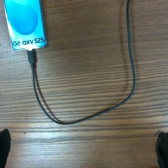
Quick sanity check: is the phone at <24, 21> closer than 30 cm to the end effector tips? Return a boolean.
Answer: True
